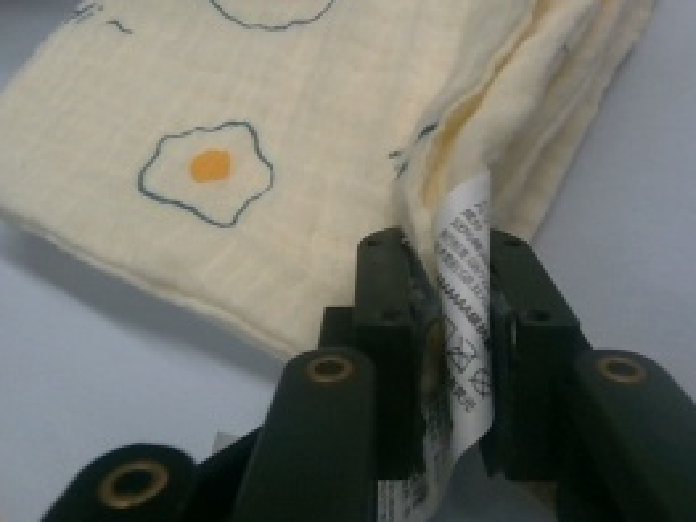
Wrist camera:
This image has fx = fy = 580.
Of the cloth at column 332, row 86 and the white care label at column 461, row 311, the one sitting further away is the cloth.
Along the camera's viewing axis, point column 456, row 282 is 84mm out.
Measured from the camera, point column 14, row 242 is 174mm away.
